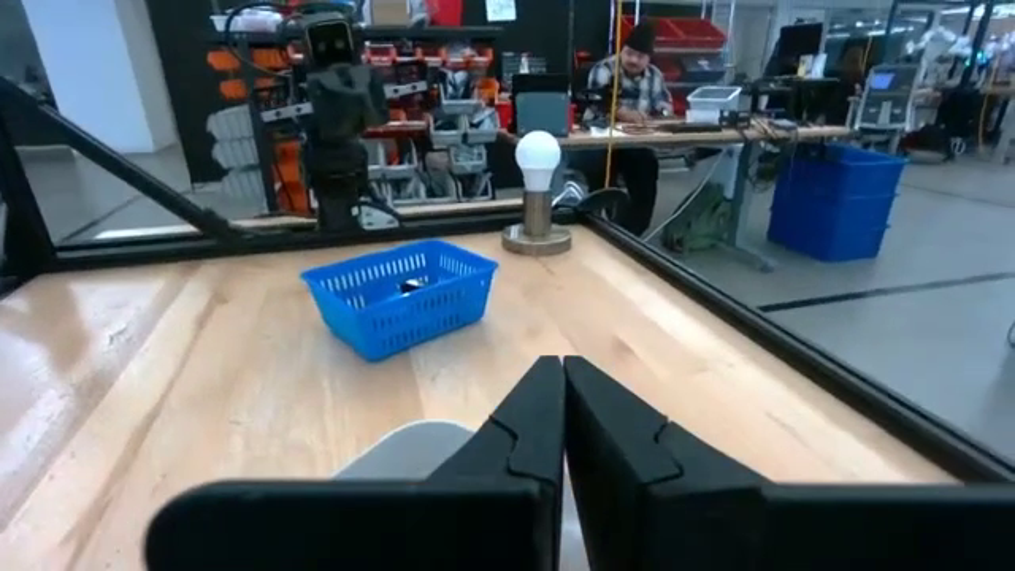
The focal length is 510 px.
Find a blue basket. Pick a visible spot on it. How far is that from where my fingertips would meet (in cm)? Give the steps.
Where the fingertips would meet: at (560, 375), depth ≈ 10.9 cm
Blue basket: at (378, 318), depth ≈ 41.6 cm
Ahead = object depth - fingertip depth = 41.6 - 10.9 = 30.7 cm
Right of the fingertips ≈ -11.8 cm
Down from the fingertips ≈ 0.6 cm
Distance = √(ahead² + right² + down²) = √(30.7² + (-11.8)² + 0.6²) = 32.9 cm
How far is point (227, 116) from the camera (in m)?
2.348
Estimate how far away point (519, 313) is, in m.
0.521
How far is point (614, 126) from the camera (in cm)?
243.1
